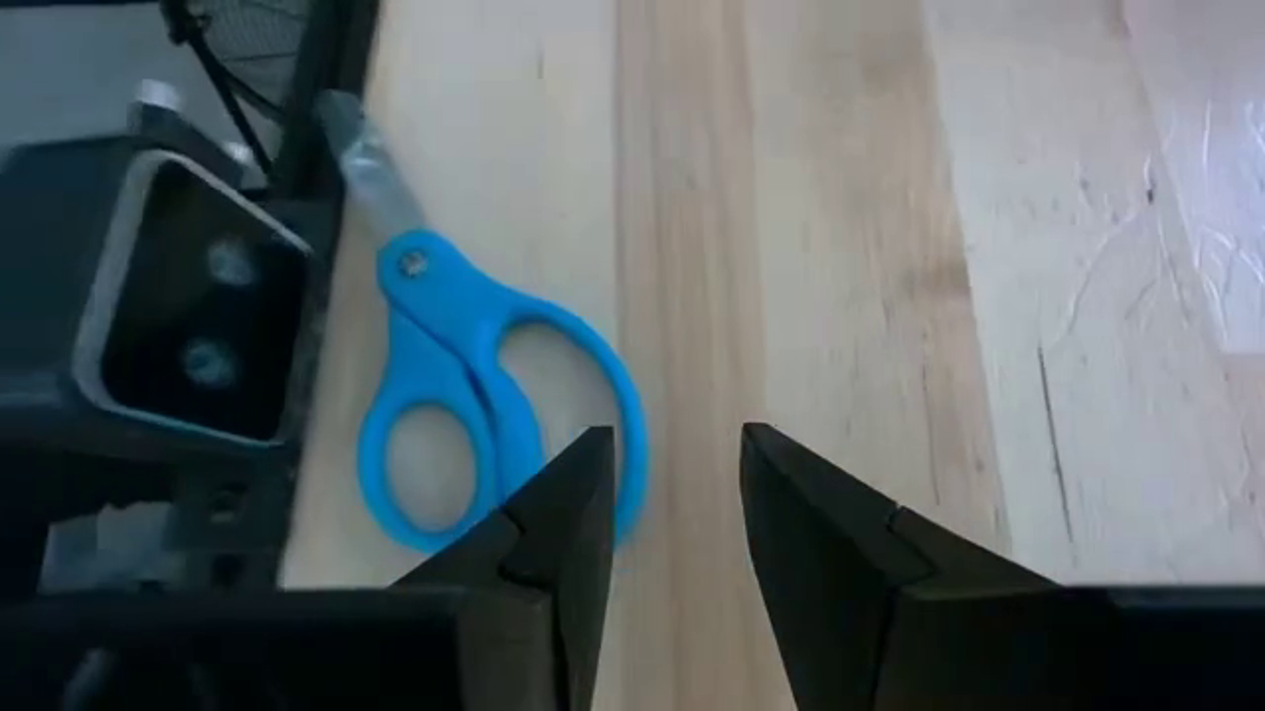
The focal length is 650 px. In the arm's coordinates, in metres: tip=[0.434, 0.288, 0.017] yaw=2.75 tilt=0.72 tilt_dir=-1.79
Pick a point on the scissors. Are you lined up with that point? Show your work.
Scissors: pixel (455, 309)
Spot straight below the gripper: (697, 476)
Error right in the picture ~ -0.049 m
Error up in the picture ~ 0.036 m
Picture right, in the arm's axes = (cos(yaw), sin(yaw)) = (cos(2.75), sin(2.75)) = (-0.924, 0.382)
Picture up, in the arm's axes = (-sin(yaw), cos(yaw)) = (-0.382, -0.924)
Move = error right * picture right + error up * picture up = -0.049 * (-0.924, 0.382) + 0.036 * (-0.382, -0.924) = (0.032, -0.052) m
New position = tip + move = (0.434, 0.288) + (0.032, -0.052) = (0.466, 0.236) m
Length of the move = sqrt(0.032**2 + (-0.052)**2) = 0.061 m
Lined up (within 0.02 m)? 0.061 >= 0.02, so no
